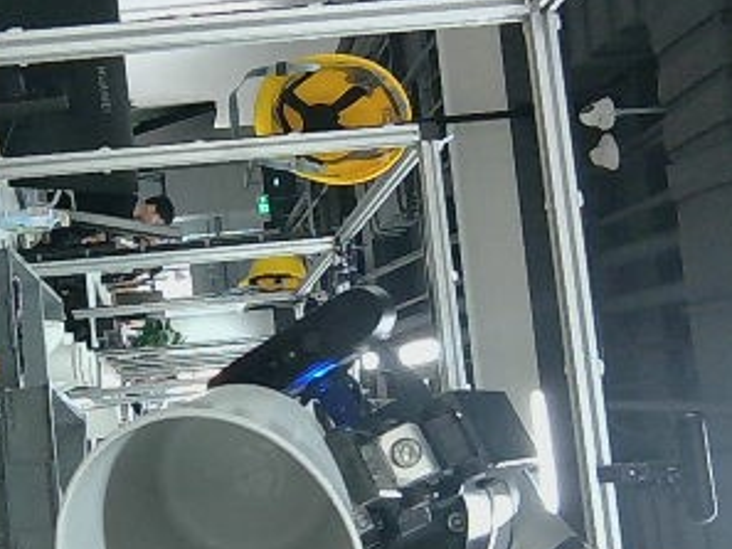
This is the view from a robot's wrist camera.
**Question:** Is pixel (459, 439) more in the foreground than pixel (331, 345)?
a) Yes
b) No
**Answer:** a

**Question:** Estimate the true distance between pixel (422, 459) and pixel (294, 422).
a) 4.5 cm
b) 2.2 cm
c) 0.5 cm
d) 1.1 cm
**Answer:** a

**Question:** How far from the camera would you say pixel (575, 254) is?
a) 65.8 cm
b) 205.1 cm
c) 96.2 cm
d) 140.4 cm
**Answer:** d

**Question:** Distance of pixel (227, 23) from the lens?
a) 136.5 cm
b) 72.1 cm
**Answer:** a

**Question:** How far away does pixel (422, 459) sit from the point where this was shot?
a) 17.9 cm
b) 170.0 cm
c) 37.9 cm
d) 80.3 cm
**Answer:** c

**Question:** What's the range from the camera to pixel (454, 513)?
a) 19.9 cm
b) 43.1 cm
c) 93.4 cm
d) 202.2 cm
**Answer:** b

